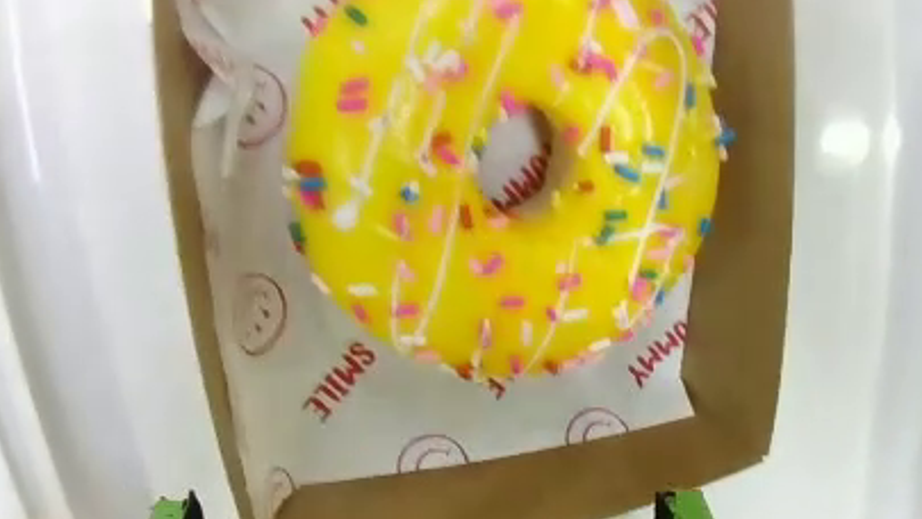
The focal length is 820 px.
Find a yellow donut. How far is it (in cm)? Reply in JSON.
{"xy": [486, 26], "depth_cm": 14.6}
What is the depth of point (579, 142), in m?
0.17
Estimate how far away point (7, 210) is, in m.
0.15
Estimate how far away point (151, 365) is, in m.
0.17
